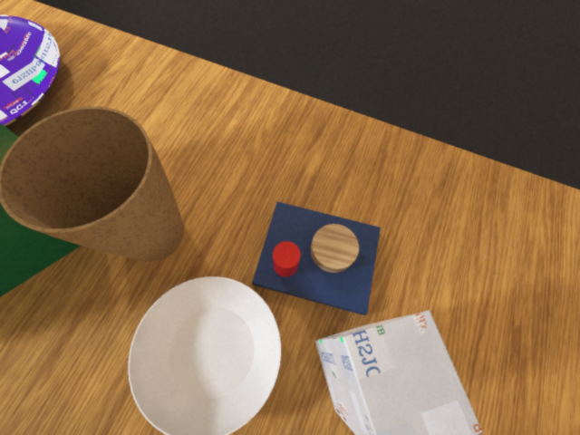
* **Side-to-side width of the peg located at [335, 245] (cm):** 4.1 cm
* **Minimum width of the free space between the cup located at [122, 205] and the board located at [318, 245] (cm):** 7.5 cm
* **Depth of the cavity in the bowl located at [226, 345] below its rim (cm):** 2.3 cm
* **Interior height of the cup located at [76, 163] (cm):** 11.6 cm
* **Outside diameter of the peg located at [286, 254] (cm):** 2.2 cm
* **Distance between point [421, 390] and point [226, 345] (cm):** 16.3 cm
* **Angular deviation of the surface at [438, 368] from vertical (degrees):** 90°
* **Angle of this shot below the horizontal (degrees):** 67°
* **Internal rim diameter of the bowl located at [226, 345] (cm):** 11.0 cm
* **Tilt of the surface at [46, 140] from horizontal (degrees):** 86°
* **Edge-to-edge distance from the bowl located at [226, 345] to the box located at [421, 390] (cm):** 2.9 cm
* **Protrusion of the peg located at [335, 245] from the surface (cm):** 1.4 cm
